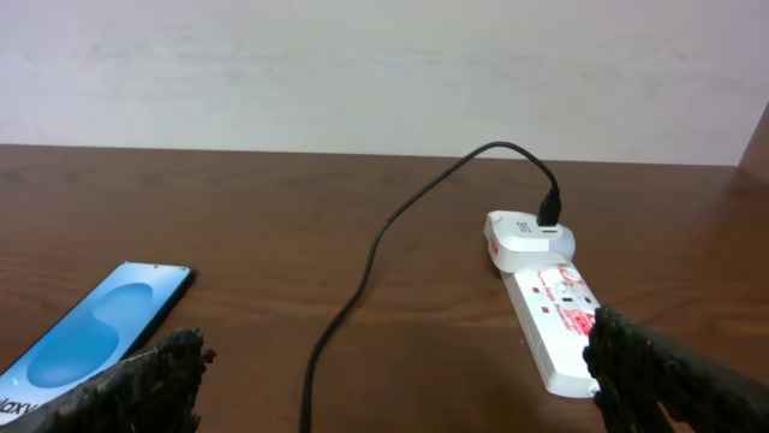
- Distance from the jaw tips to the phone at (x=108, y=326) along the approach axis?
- 163 millimetres
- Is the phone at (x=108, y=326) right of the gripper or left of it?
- Left
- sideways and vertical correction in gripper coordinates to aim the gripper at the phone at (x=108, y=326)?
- 212 millimetres left, then 132 millimetres down
